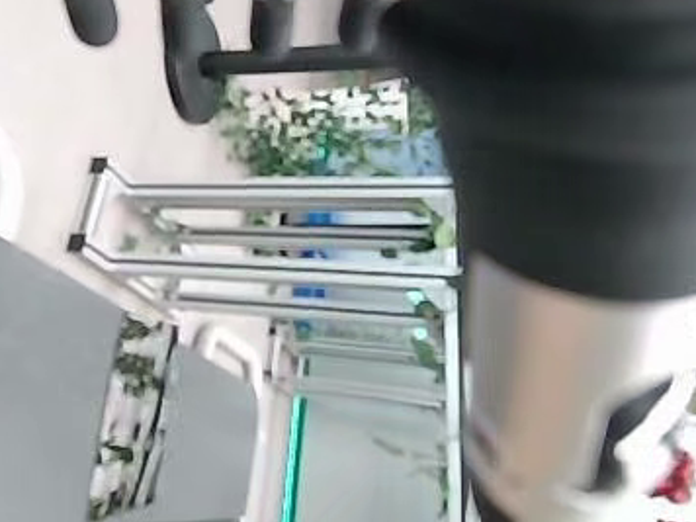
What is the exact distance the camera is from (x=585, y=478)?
0.105 m

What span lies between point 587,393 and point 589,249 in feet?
0.082

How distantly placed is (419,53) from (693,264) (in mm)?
40

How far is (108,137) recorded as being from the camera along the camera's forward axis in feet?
3.968

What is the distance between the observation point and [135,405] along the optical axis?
1.418 ft

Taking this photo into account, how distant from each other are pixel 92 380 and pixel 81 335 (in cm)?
3.3

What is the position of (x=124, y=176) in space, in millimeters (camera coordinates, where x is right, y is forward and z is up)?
(-453, 1199, 169)

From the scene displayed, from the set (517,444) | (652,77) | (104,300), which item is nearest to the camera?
(652,77)

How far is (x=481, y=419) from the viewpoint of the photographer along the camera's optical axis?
0.111 meters

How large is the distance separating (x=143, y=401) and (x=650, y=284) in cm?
41.9

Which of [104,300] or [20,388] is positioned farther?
[104,300]

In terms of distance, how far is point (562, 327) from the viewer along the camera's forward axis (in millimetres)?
87

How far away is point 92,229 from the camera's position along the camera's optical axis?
3.589ft

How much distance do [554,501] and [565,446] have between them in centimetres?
1.5

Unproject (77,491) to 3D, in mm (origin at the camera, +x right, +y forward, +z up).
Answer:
(-162, 364, -138)

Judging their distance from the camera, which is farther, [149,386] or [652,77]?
[149,386]

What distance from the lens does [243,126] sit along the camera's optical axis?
81.47 inches

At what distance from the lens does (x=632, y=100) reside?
2.56 inches

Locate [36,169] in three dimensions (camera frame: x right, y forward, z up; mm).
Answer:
(-525, 981, 153)

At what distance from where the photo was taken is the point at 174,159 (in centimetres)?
153.9

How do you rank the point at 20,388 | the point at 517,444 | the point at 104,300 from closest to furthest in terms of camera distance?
the point at 517,444 < the point at 20,388 < the point at 104,300

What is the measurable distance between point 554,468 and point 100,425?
13.63 inches
